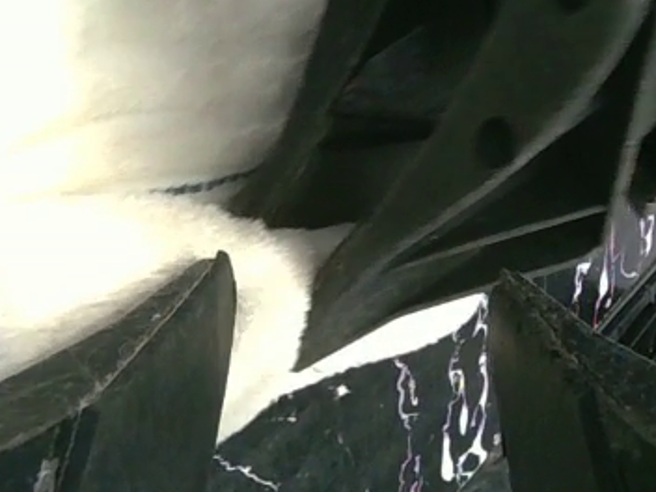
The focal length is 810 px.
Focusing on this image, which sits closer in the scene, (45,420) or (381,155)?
(45,420)

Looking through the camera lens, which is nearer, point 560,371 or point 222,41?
point 560,371

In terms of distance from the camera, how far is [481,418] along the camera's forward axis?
37.0 cm

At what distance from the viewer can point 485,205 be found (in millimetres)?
160

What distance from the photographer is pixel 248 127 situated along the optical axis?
181 mm

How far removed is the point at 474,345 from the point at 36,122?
240 mm

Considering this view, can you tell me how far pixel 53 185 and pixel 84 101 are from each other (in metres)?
0.017

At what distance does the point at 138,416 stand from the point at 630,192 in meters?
0.115

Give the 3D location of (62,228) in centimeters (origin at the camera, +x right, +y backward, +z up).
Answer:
(-4.4, -13.6, 0.3)

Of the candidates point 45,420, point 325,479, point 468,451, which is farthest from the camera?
point 468,451

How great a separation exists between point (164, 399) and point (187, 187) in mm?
73

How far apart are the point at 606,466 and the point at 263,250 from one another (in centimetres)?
9.7

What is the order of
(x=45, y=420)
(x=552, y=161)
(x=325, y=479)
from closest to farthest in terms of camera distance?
(x=45, y=420)
(x=552, y=161)
(x=325, y=479)

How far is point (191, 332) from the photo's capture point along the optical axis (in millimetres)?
125

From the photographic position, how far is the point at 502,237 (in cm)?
16.6

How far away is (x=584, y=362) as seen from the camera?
9.6cm

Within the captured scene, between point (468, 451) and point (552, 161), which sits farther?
point (468, 451)

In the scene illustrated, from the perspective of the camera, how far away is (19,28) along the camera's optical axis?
143mm

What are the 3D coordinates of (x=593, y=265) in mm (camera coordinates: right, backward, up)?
(151, -452, -11)

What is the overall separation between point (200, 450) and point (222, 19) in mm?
87

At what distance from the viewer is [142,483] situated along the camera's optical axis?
103 mm

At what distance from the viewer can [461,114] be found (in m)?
0.138

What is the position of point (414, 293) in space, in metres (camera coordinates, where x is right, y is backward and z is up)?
(0.019, -0.178, -0.010)
